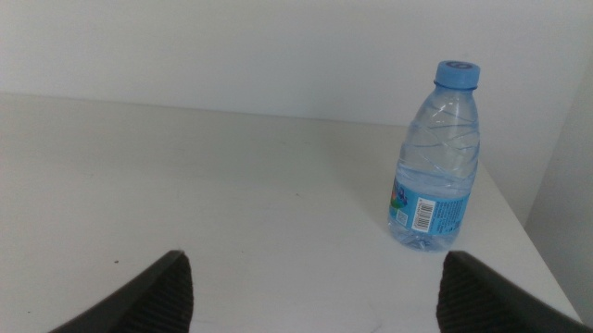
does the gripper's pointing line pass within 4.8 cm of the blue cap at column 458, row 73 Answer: no
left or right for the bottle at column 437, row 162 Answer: right
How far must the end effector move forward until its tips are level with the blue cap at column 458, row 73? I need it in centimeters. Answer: 22.2 cm
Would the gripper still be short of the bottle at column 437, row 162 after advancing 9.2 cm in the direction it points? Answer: yes
